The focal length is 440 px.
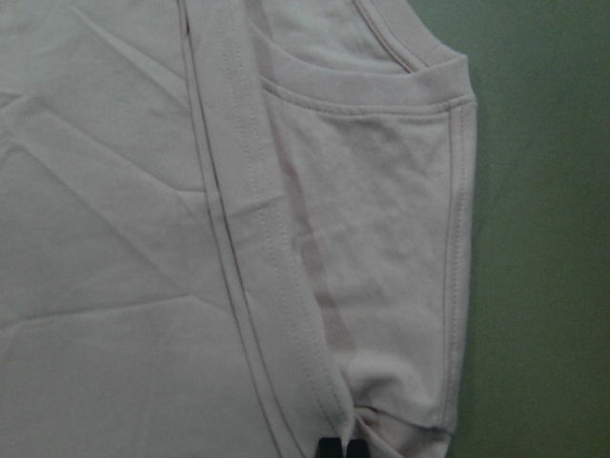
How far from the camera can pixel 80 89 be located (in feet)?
0.590

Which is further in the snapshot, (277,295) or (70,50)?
(70,50)

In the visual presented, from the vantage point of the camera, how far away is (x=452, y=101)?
0.626 ft

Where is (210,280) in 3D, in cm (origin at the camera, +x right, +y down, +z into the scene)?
(-3.6, 1.9, 16.3)

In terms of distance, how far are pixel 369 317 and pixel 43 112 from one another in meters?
0.152

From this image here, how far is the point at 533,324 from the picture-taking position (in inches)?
6.59

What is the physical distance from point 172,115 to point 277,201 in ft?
0.186

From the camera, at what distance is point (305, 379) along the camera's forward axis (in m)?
0.153

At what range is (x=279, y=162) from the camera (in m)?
0.178

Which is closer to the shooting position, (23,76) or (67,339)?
(67,339)

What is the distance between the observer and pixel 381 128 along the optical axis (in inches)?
7.28

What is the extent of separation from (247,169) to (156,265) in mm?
50

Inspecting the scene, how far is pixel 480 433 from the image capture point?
155 millimetres

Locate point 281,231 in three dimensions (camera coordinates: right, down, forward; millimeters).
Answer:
(-9, 1, 169)

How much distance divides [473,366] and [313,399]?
0.060m

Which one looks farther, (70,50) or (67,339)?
(70,50)

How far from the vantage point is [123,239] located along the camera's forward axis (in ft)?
0.540

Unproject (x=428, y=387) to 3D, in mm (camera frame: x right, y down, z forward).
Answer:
(43, 57, 156)

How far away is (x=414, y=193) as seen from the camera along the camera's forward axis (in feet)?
0.585

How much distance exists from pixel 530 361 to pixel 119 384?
148mm

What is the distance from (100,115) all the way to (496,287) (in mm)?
171
